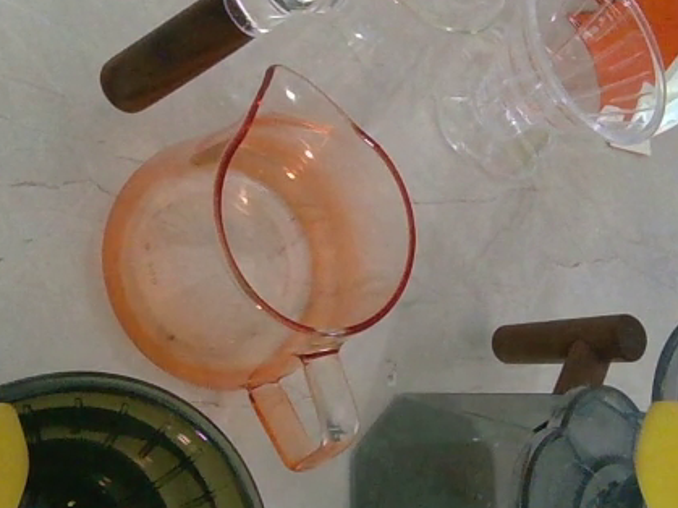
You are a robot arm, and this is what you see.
Q1. If the robot visits the dark green dripper near (125,497) first and then the grey dripper near (578,471), which way does it travel between them, right or left?
A1. right

Q2. Could the gripper sweep through the whole right half of the photo and hit the dark green dripper near (125,497)?
A2. no

